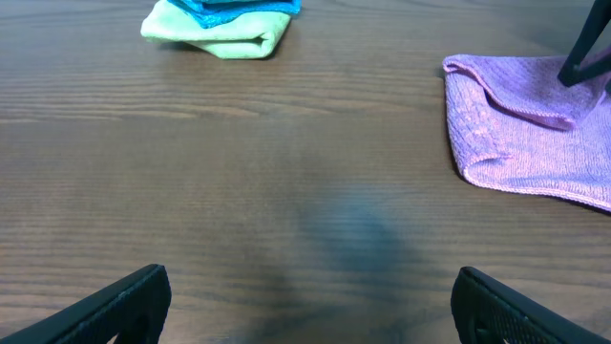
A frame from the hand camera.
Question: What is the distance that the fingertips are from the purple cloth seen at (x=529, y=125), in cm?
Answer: About 29.7cm straight-line.

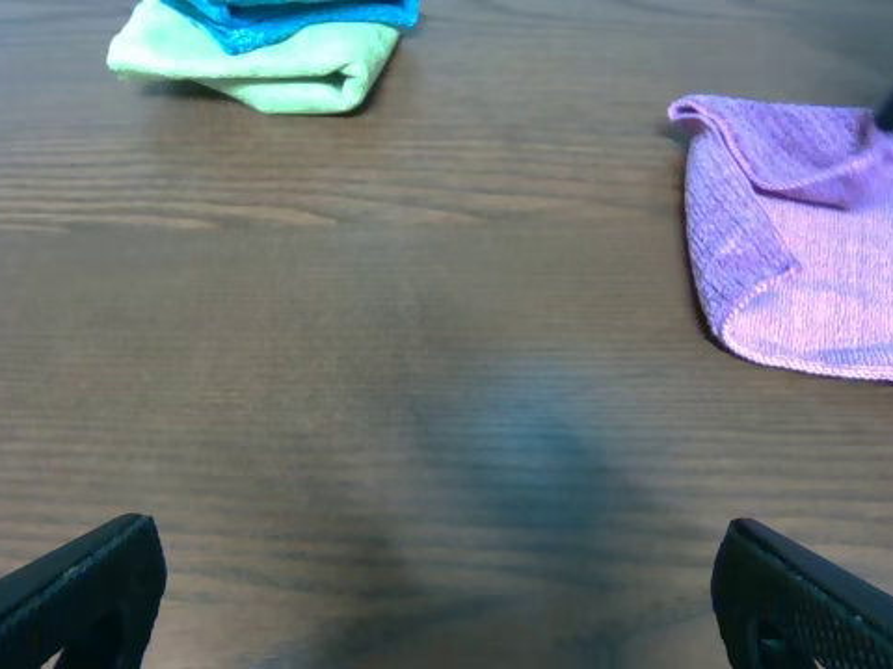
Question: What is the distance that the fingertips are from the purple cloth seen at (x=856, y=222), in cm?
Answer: About 31.0cm straight-line.

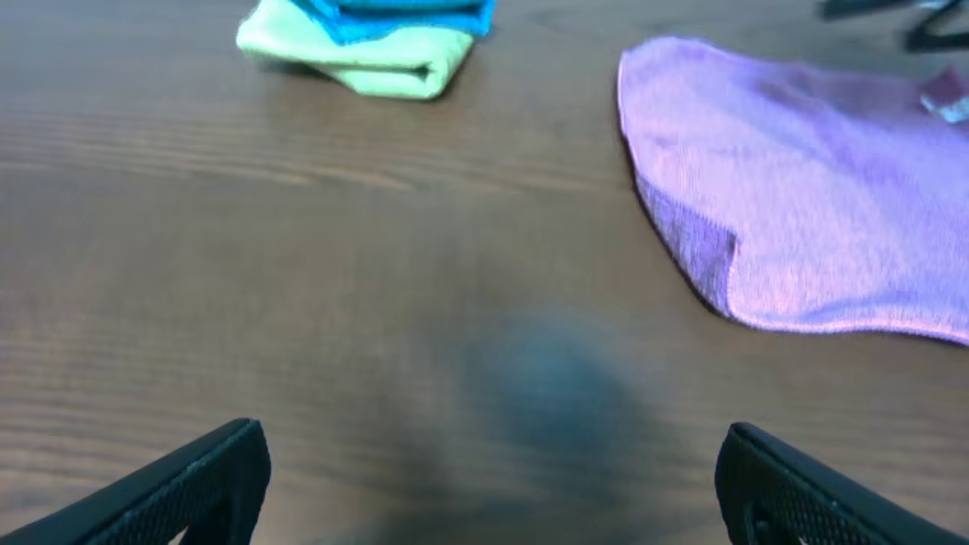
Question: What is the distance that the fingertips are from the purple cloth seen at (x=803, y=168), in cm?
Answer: About 35.8cm straight-line.

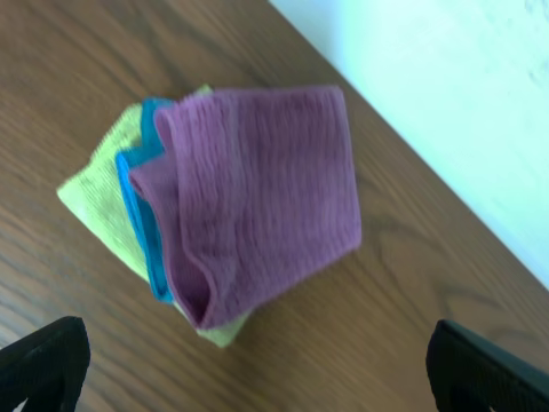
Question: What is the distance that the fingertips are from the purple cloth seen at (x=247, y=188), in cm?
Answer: About 13.5cm straight-line.

